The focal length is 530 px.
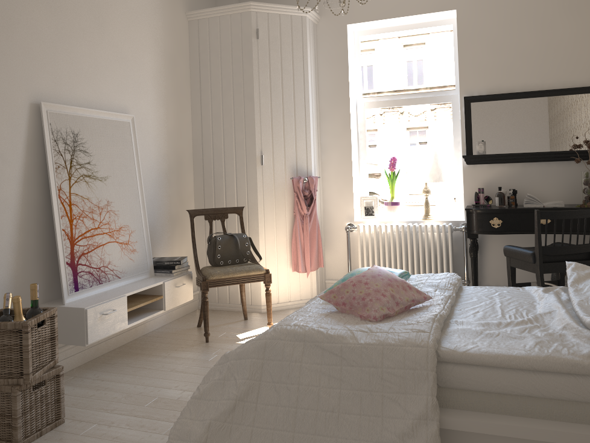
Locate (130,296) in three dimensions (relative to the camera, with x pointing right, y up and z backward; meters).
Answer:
(-1.12, -0.51, -3.67)

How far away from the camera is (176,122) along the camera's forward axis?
14.3 ft

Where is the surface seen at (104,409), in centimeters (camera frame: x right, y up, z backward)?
(-95, -93, -275)

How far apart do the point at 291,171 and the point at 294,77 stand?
82cm

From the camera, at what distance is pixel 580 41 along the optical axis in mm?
4062

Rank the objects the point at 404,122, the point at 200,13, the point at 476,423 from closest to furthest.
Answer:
the point at 476,423
the point at 200,13
the point at 404,122

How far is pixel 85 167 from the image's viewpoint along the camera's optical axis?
3301 millimetres

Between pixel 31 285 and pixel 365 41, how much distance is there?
12.0ft

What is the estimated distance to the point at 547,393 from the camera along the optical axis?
1881mm

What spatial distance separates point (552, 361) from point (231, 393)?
1.16 metres

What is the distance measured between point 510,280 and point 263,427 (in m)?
2.34

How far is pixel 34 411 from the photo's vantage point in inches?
97.0

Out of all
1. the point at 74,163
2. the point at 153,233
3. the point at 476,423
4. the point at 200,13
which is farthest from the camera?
the point at 200,13

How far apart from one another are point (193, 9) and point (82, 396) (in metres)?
3.28

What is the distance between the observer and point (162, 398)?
113 inches

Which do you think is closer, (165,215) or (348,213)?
(165,215)

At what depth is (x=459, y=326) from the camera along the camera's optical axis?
2238 mm

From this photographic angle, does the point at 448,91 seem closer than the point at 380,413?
No

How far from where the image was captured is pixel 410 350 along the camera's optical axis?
1971mm

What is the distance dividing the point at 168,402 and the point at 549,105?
11.5ft

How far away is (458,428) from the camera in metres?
1.90

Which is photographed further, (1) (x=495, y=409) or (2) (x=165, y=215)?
(2) (x=165, y=215)

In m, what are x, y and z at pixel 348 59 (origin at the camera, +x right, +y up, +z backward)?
(0.49, 1.47, -4.73)
